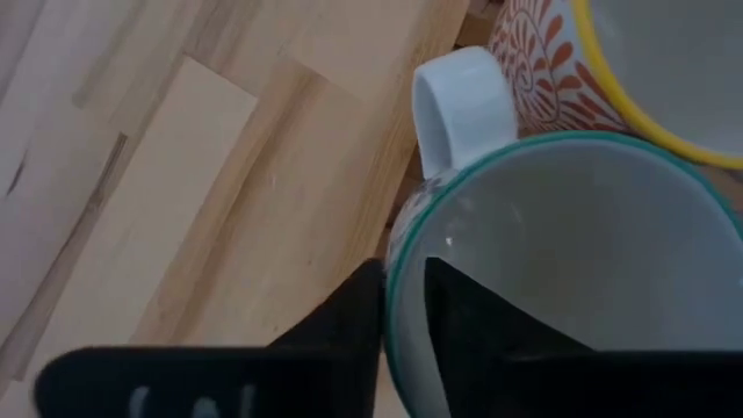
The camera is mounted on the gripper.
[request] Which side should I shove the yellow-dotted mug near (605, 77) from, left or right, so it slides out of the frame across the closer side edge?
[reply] Left.
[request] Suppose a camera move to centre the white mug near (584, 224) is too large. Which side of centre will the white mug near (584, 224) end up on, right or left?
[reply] Left.
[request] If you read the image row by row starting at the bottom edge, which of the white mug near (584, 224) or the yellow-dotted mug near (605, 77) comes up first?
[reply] The white mug.
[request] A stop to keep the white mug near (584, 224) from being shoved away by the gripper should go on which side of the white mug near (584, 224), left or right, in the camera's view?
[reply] Right.
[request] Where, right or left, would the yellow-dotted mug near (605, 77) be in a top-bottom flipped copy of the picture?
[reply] Right.
